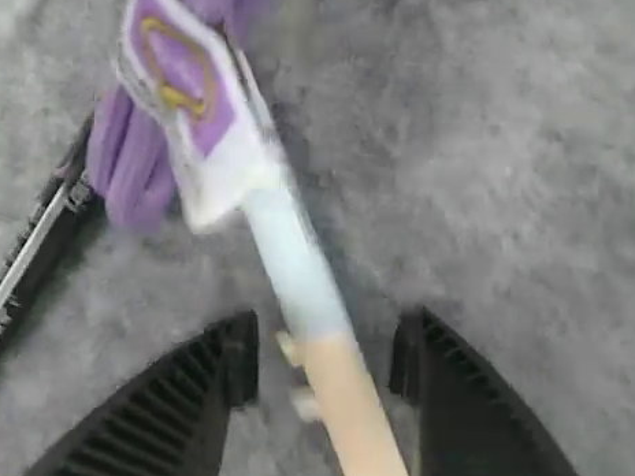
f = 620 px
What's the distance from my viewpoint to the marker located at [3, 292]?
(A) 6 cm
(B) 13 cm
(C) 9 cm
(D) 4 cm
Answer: (B) 13 cm
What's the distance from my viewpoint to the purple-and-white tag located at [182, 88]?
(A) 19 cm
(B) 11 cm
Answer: (B) 11 cm
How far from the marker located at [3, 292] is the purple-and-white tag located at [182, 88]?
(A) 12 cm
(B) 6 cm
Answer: (B) 6 cm
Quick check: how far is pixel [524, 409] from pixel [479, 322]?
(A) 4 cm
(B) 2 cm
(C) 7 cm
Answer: (A) 4 cm
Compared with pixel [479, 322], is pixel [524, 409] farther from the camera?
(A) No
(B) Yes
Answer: (A) No
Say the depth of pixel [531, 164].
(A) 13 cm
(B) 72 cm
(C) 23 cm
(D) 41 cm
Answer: (A) 13 cm
